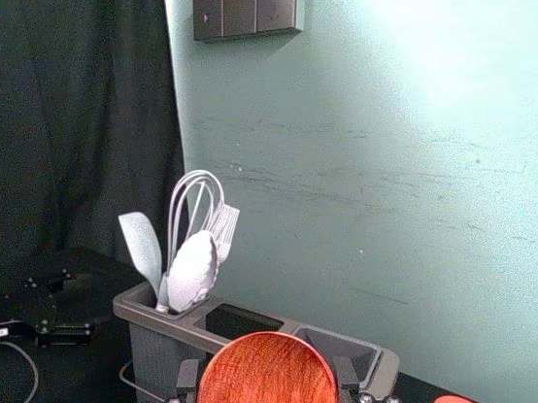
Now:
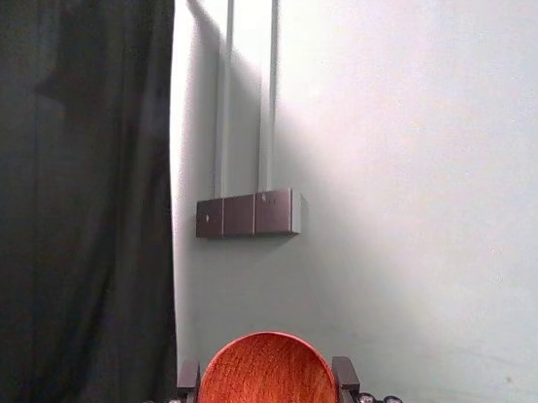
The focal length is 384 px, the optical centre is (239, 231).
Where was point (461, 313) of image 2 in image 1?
[450, 104]
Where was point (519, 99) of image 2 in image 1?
out of view
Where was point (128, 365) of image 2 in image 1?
[139, 170]
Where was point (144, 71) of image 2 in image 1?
out of view
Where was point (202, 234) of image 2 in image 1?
[200, 36]
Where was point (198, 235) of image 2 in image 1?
[196, 38]
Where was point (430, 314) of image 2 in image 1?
[422, 107]
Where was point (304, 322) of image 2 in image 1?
[303, 123]
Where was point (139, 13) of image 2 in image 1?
out of view
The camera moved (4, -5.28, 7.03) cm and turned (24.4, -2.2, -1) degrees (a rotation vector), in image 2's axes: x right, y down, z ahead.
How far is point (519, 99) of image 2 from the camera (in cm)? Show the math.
Match in image 1: out of view, so can't triangulate
Depth by eye ≈ 56.5 cm
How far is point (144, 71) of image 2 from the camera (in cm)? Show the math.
Match in image 1: out of view, so can't triangulate
Depth by eye ≈ 96.8 cm
